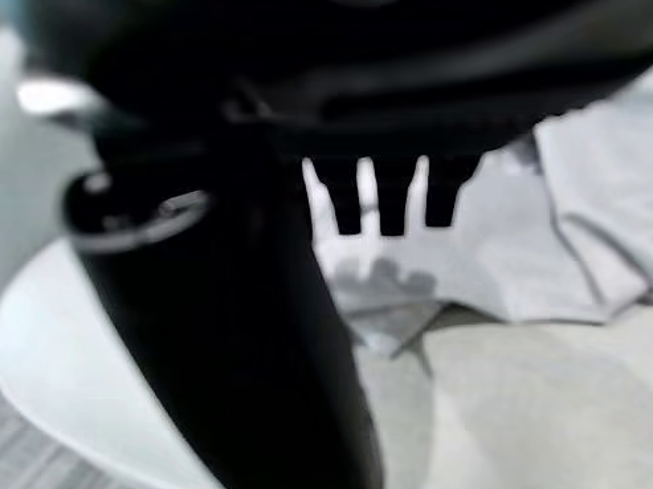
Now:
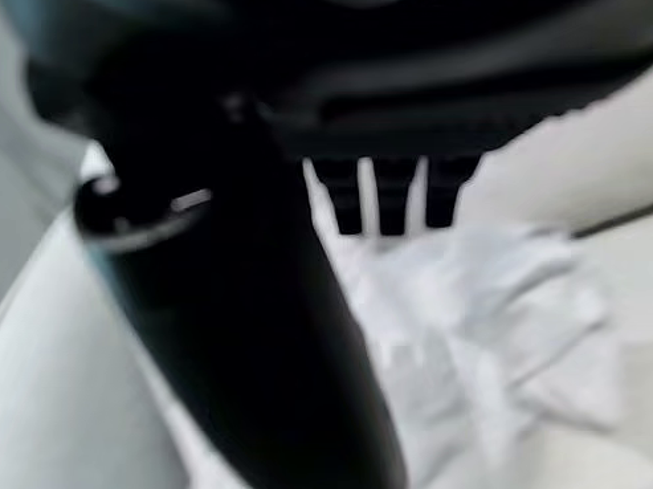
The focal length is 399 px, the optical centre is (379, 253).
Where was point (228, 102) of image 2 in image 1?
on the gripper
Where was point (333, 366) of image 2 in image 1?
on the gripper
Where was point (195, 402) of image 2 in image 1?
on the gripper
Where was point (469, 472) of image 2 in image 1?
hidden
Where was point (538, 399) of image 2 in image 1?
hidden
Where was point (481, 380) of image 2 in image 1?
hidden
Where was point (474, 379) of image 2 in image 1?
hidden
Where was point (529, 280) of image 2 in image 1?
hidden
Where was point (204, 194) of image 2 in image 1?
on the gripper
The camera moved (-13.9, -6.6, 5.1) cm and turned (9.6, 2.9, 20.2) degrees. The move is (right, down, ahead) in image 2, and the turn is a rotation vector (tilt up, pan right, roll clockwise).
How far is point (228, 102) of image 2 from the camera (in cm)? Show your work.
Same point in image 1: it moves with the camera, so can't triangulate
Depth ~ 5.3 cm
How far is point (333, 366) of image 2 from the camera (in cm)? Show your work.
Same point in image 1: it moves with the camera, so can't triangulate
Depth ~ 6.6 cm
